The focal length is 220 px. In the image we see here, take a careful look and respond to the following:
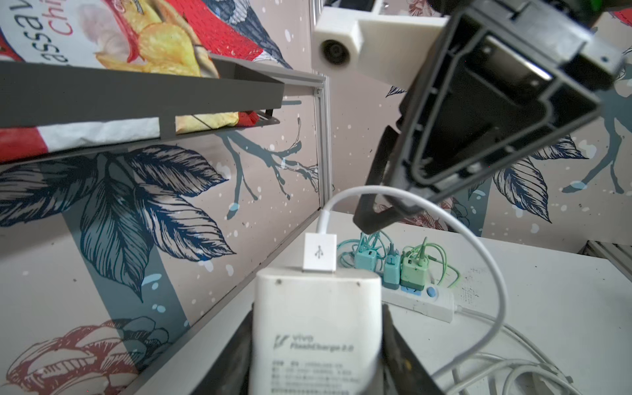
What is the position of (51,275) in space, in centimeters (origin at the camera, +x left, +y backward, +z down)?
(31.8, -26.7, 9.3)

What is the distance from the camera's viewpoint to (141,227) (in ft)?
1.139

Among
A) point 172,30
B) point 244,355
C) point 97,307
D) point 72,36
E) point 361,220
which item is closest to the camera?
point 244,355

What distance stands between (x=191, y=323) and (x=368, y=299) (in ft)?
1.565

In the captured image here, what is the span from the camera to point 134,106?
7.27 inches

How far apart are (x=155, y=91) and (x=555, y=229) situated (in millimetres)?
882

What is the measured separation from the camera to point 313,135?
773mm

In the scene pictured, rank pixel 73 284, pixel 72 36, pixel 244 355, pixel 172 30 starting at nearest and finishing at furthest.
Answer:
pixel 244 355 < pixel 72 36 < pixel 172 30 < pixel 73 284

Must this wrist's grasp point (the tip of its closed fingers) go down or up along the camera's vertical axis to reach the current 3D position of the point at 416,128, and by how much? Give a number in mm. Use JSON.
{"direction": "up", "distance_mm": 76}

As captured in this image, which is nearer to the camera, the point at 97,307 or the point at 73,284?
the point at 73,284

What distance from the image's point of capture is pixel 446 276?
479 millimetres

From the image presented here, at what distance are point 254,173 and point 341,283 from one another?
20.14 inches

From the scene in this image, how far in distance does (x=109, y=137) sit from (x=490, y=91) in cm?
25.4

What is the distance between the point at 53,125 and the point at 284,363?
20.5 centimetres

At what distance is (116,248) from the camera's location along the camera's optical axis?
322mm

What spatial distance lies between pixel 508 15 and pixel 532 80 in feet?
0.090

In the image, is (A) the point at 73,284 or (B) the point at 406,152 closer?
(B) the point at 406,152

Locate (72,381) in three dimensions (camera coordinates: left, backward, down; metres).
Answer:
(0.314, -0.287, 0.228)

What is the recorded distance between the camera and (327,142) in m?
0.795

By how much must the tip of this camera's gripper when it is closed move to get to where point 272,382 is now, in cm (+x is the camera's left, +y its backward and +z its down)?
(1.3, 2.3, 0.6)

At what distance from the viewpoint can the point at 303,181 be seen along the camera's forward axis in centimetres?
75.5

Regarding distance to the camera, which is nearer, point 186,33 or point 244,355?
point 244,355

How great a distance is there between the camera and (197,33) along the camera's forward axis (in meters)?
0.394

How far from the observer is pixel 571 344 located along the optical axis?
0.335 meters

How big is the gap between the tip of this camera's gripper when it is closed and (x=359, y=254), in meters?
0.364

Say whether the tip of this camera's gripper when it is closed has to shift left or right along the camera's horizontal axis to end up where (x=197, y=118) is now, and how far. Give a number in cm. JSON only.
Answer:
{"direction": "left", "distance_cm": 12.6}

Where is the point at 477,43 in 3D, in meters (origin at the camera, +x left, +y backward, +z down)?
(-0.067, -0.091, -0.057)
